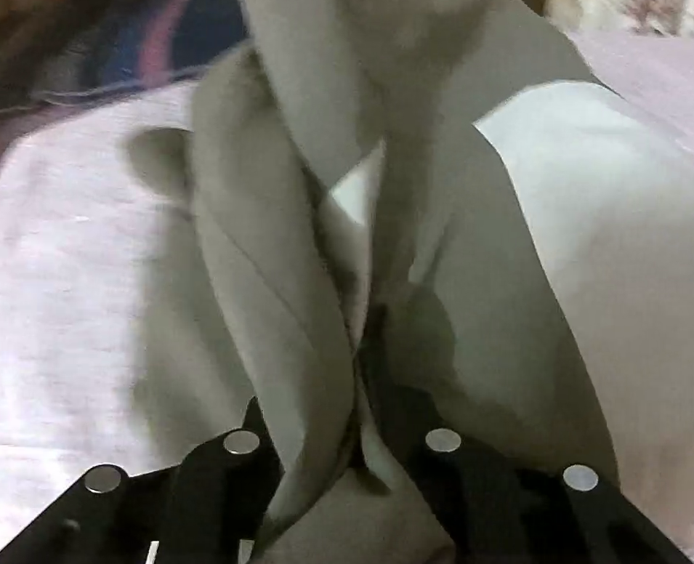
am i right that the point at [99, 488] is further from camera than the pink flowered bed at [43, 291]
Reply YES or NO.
NO

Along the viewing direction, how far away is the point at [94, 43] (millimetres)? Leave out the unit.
1106

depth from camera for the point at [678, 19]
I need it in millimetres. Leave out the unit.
480

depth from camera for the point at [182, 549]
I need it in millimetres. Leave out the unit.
54

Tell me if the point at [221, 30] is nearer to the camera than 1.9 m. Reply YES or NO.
YES

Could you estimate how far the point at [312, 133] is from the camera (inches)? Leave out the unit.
5

